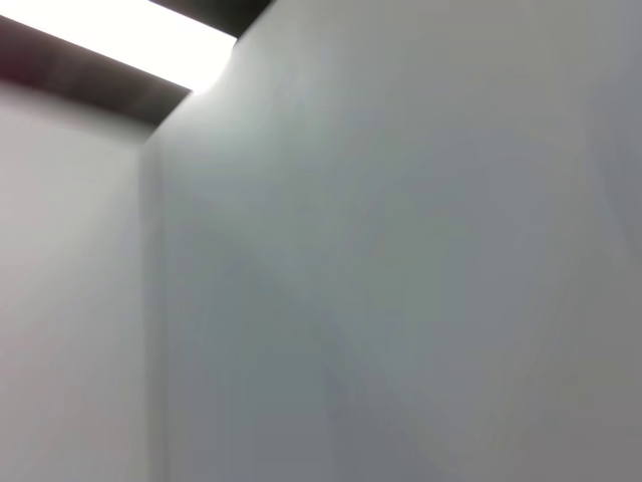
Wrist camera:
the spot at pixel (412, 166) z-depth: 53.8 cm
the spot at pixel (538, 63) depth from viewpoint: 45.2 cm
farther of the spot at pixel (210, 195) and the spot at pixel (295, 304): the spot at pixel (210, 195)
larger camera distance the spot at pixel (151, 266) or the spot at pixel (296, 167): the spot at pixel (151, 266)
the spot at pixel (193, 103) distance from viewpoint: 89.0 cm
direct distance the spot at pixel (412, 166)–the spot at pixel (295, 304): 20.4 cm
